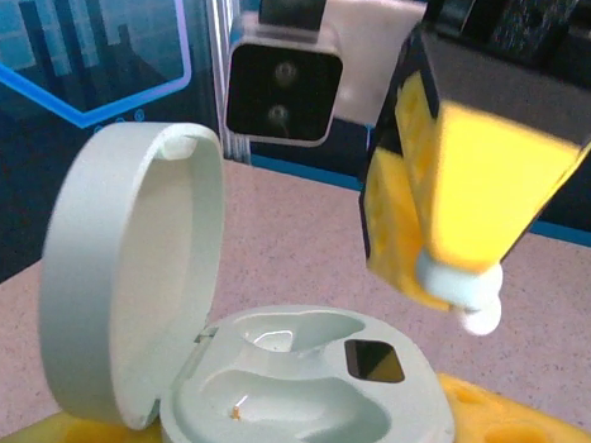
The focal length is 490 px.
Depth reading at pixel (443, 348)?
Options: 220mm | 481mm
481mm
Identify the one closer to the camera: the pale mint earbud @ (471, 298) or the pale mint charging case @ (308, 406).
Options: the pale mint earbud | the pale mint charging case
the pale mint charging case
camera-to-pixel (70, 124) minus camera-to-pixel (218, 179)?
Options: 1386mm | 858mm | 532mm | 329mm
532mm
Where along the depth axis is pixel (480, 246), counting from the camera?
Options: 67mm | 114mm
114mm
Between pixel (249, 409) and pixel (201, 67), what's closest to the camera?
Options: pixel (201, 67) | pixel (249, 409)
pixel (249, 409)
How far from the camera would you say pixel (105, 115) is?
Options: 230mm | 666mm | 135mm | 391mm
666mm
